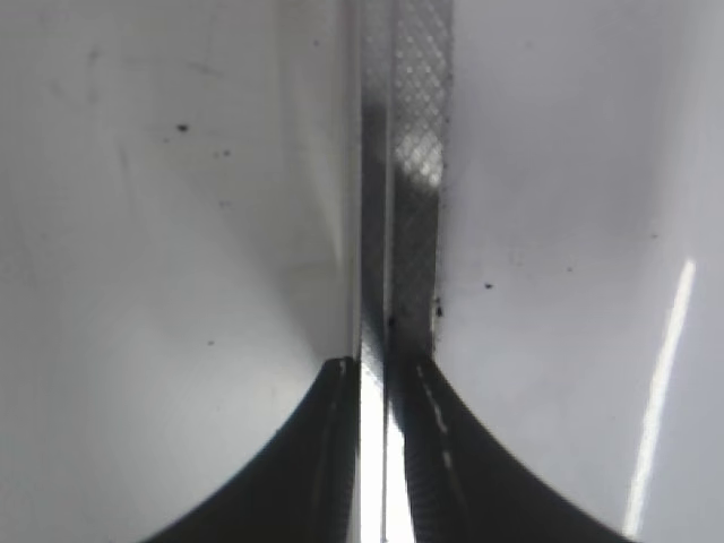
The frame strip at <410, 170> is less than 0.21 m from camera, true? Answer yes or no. Yes.
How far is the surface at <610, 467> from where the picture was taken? 0.147 m.
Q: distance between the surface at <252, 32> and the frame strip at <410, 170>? 0.040 m.
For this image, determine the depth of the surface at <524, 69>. 0.105 m.
